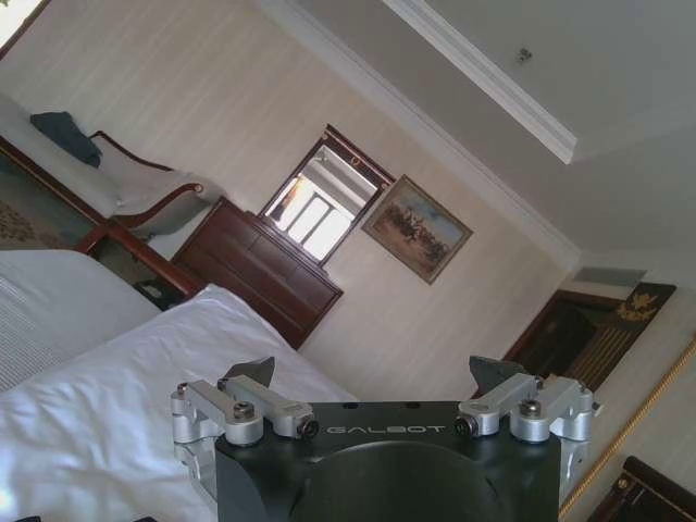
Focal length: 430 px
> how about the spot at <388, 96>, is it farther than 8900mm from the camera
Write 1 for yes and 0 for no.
0
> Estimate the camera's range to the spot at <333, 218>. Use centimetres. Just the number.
365
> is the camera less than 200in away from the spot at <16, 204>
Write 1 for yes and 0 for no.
1
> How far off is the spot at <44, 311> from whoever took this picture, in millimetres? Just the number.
1068
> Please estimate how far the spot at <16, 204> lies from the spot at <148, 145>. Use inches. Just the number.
44
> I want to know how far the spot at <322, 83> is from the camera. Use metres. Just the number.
3.62
